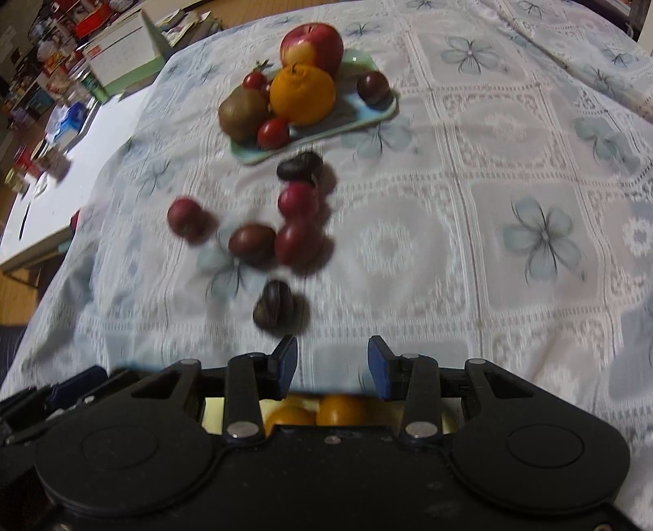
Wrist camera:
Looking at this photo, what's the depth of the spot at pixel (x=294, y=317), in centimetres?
Roughly 23.3 cm.
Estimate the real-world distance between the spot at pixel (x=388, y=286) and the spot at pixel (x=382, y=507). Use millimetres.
Estimated: 192 mm.
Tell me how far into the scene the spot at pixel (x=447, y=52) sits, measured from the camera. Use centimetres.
It's about 28.7 cm away.
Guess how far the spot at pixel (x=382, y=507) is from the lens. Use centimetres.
3.8 cm or so.
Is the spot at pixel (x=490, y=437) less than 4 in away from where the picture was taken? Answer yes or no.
yes
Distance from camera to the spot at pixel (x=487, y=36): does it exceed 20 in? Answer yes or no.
no
